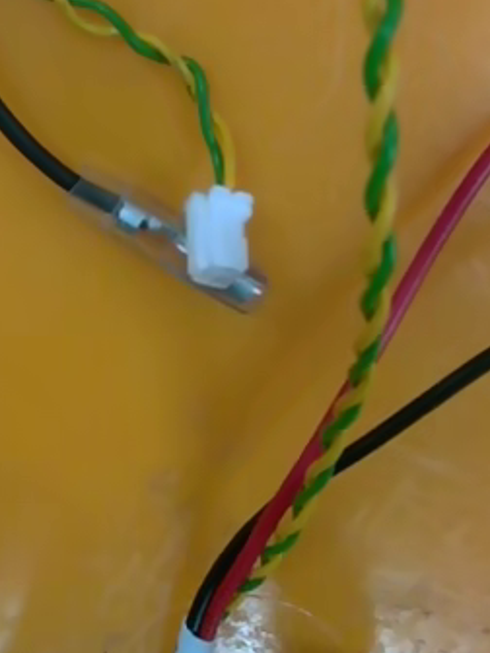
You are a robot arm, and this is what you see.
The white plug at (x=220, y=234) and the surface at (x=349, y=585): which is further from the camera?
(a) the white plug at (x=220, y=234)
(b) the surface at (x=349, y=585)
(b)

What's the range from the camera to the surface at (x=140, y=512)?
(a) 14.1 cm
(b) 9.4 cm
(b)

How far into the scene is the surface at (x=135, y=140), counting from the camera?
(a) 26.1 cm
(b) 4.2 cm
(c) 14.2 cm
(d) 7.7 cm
(d)

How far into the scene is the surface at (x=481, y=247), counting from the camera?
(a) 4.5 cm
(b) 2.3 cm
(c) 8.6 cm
(c)

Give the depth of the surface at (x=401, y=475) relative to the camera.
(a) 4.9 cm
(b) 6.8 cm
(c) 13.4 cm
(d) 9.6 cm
(d)

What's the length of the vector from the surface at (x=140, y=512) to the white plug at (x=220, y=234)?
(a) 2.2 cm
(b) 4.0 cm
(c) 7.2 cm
(b)

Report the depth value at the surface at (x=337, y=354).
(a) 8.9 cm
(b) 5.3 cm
(a)

